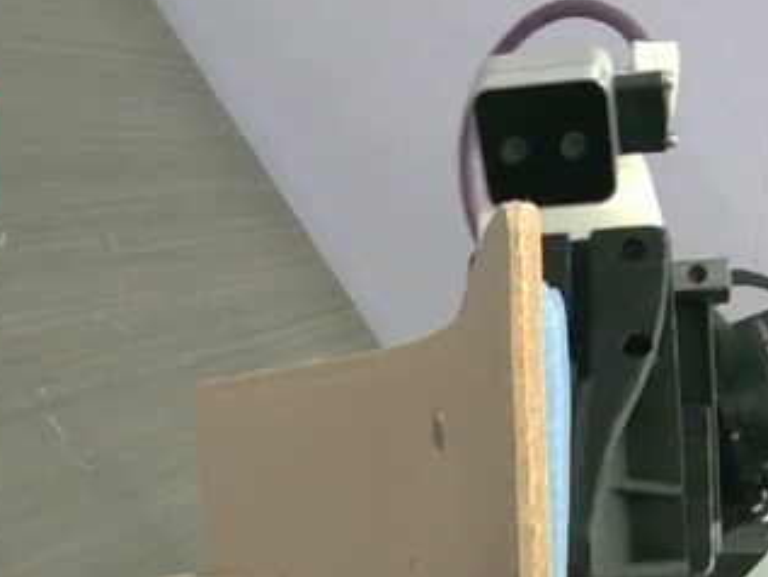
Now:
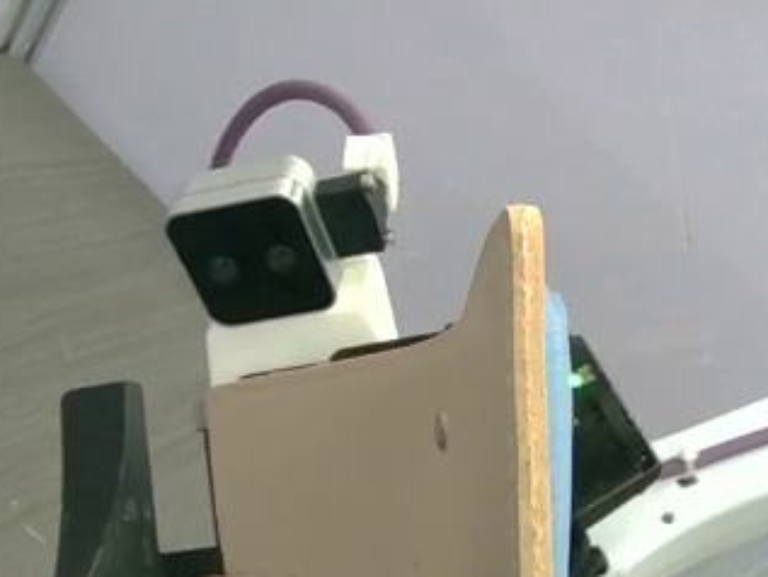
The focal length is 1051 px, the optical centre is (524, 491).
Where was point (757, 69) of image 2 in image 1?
out of view
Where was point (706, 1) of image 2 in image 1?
out of view
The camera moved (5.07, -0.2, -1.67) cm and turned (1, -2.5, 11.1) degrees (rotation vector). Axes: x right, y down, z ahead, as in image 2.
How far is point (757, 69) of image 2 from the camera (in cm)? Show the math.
Same point in image 1: out of view, so can't triangulate
Depth ≈ 79.3 cm
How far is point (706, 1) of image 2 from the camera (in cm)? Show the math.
Same point in image 1: out of view, so can't triangulate
Depth ≈ 78.9 cm
